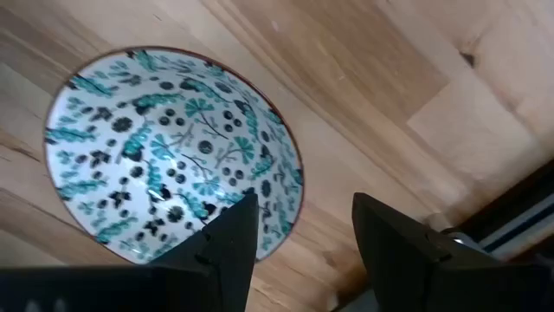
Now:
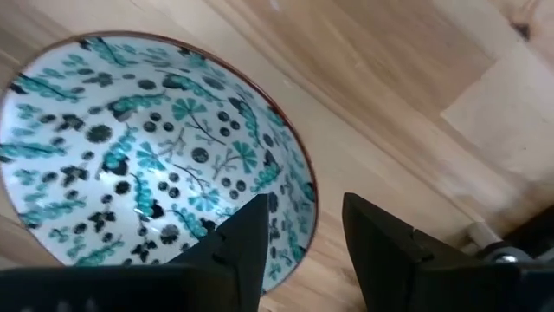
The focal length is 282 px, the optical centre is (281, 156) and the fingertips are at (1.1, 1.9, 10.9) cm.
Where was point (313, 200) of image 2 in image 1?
[300, 183]
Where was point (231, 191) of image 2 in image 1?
[230, 178]
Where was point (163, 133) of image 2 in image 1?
[175, 126]
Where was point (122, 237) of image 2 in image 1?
[136, 214]
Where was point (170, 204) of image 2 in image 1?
[177, 189]
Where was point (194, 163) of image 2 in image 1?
[199, 153]
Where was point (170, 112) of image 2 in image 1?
[183, 109]
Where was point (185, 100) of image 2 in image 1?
[197, 100]
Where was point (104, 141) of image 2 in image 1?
[125, 131]
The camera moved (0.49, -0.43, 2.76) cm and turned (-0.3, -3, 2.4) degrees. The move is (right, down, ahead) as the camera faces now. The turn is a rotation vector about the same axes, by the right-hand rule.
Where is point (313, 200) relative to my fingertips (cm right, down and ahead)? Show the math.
Same point in image 1: (300, 183)
Lens distortion: small
Without the rotation = (300, 183) rotated by (0.3, 3, -2.4) degrees = (316, 181)
Parallax in y = 181 - 200 = -19 px
Pixels from centre = 181 - 156 = 25 px
Depth = (focal length × move down - pixels from centre × move ahead) / parallax = (282 × (-0.43) - 25 × 2.76) / (-19) = (-121.26 - 69) / (-19) = -190.26 / (-19) = 10.0 cm
Right of the camera = (x - centre x) × depth / focal length = (313 - 281) × 10.0 / 282 = 1.1 cm
Down from the camera = (y - centre y) × depth / focal length = (200 - 156) × 10.0 / 282 = 1.6 cm
Offset = (right, down, depth) - fingertips = (1.1, 1.6, 10.0) - (1.1, 1.9, 10.9) = (0.0, -0.3, -0.9) cm
Between the fingers? yes
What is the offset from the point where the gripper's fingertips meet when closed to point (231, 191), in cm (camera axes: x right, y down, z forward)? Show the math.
Same point in image 1: (230, 178)
Lens distortion: small
Without the rotation = (230, 178) rotated by (0.3, 3, -2.4) degrees = (246, 178)
Parallax in x = 246 - 231 = 15 px
Pixels from centre = 246 - 281 = -35 px
Depth = (focal length × move right - pixels from centre × move ahead) / parallax = (282 × 0.49 - (-35) × 2.76) / 15 = (138.18 - (-96.6)) / 15 = 234.78 / 15 = 15.7 cm
Right of the camera = (x - centre x) × depth / focal length = (231 - 281) × 15.7 / 282 = -2.8 cm
Down from the camera = (y - centre y) × depth / focal length = (191 - 156) × 15.7 / 282 = 1.9 cm
Offset = (right, down, depth) - fingertips = (-2.8, 1.9, 15.7) - (1.1, 1.9, 10.9) = (-3.9, 0.0, 4.8) cm
Between the fingers? no
